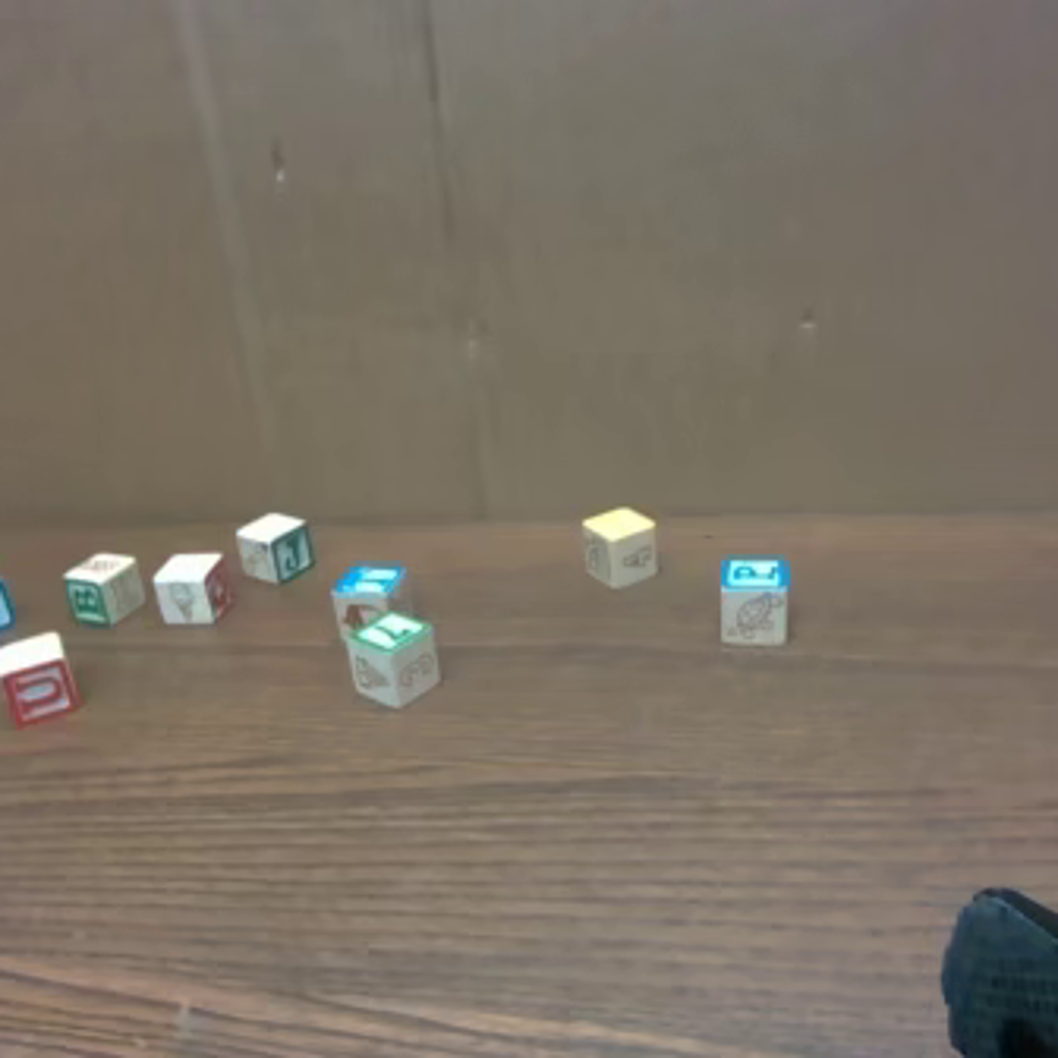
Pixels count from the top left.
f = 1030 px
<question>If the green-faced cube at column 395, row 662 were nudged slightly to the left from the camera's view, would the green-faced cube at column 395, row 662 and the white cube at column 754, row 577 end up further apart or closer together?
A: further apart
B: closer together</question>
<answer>A</answer>
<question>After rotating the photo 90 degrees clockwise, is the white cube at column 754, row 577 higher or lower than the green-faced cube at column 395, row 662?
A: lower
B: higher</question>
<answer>A</answer>
